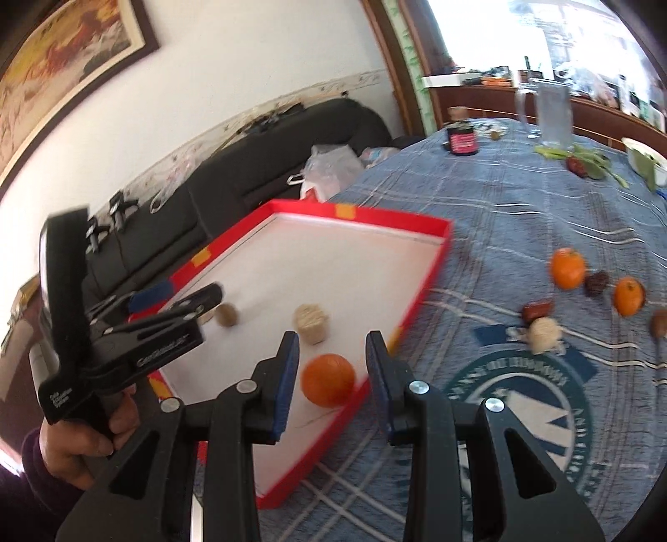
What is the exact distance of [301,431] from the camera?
138 mm

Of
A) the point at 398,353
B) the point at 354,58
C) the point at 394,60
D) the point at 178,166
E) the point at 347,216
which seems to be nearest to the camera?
the point at 398,353

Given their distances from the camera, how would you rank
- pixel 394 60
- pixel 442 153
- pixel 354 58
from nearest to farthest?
pixel 442 153 < pixel 394 60 < pixel 354 58

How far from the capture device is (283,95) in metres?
1.116

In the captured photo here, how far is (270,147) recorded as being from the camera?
1.015 m

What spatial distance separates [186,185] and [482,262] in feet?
3.526

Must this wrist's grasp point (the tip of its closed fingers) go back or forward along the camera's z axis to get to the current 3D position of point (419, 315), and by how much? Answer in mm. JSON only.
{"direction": "forward", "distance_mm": 55}

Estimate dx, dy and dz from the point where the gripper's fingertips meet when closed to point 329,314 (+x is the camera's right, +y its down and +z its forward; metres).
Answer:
(-0.002, -0.005, 0.077)

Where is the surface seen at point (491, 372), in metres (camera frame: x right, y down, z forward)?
(0.102, 0.062, 0.131)

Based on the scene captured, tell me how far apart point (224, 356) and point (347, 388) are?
11.9cm

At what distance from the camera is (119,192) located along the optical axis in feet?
2.726

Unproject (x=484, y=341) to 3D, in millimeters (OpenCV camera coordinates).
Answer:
(106, 45, 149)

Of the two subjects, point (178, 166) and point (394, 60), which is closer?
point (178, 166)

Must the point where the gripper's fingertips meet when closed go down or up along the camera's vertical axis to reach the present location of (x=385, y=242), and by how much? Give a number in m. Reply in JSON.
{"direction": "up", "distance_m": 0.070}

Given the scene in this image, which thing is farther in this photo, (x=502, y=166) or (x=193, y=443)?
(x=502, y=166)

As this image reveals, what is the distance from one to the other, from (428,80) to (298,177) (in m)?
0.809

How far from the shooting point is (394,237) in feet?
0.853

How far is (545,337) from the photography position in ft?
0.389

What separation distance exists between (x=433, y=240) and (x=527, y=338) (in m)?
0.131

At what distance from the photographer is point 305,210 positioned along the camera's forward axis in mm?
334

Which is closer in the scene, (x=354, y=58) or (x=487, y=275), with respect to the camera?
(x=487, y=275)

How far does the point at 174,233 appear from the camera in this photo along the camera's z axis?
90.4cm

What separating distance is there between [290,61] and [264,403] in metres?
1.557

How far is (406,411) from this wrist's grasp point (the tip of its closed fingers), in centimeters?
6.3

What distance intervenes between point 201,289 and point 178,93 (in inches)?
50.41

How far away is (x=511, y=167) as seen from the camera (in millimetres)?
305

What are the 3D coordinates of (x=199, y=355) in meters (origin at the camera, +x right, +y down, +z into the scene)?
(-0.119, 0.073, 0.204)
